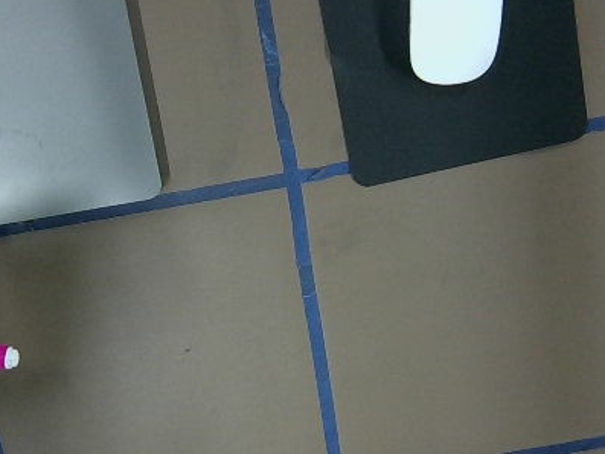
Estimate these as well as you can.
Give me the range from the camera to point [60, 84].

45.6 centimeters

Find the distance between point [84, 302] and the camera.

49.1 centimeters

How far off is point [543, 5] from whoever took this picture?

48.7 centimeters

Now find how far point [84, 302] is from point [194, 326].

7.9 centimeters

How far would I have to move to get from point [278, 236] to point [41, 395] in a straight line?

20.8 centimeters

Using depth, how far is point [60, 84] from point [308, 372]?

26.4 centimeters

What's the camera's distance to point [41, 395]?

50.1 centimeters

